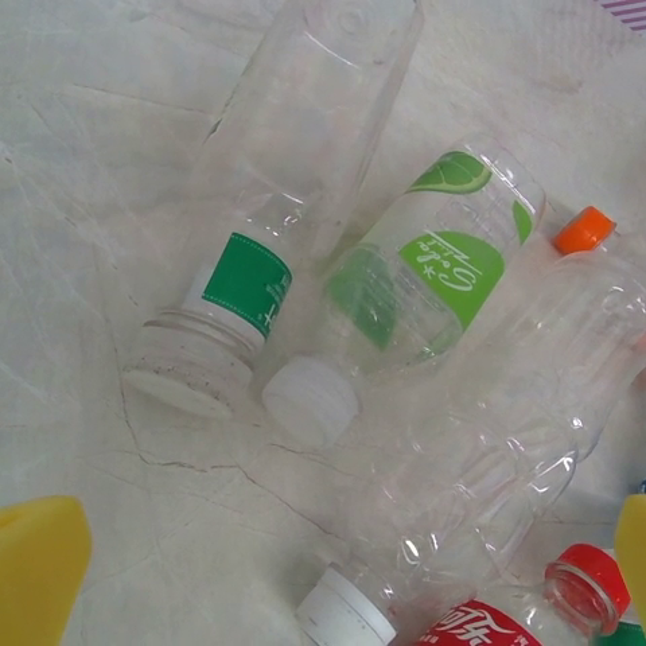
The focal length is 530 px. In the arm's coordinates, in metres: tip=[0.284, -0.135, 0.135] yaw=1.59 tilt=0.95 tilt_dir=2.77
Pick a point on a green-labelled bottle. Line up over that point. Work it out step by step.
Green-labelled bottle: pixel (425, 276)
Spot straight below the gripper: (196, 535)
Offset right in the image ≈ 0.062 m
Offset up in the image ≈ 0.091 m
Image right, in the arm's axes = (cos(yaw), sin(yaw)) = (cos(1.59), sin(1.59)) = (-0.019, 1.000)
Image up, in the arm's axes = (-sin(yaw), cos(yaw)) = (-1.000, -0.019)
Move = offset right * image right + offset up * image up = 0.062 * (-0.019, 1.000) + 0.091 * (-1.000, -0.019) = (-0.092, 0.060) m
New position = tip + move = (0.284, -0.135) + (-0.092, 0.060) = (0.192, -0.075) m
Length of the move = sqrt((-0.092)^2 + 0.060^2) = 0.110 m
Lined up already (within 0.02 m)? 0.110 >= 0.02, so no
